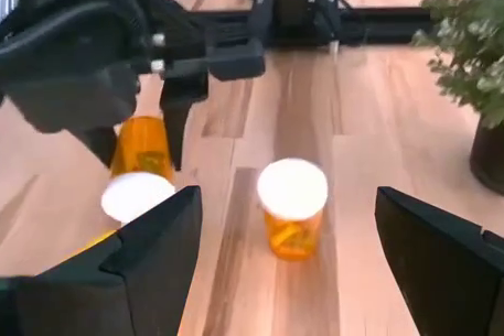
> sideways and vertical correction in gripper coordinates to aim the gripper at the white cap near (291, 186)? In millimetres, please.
Right 9 mm, down 54 mm.
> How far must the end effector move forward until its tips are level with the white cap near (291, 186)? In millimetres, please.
Roughly 109 mm.
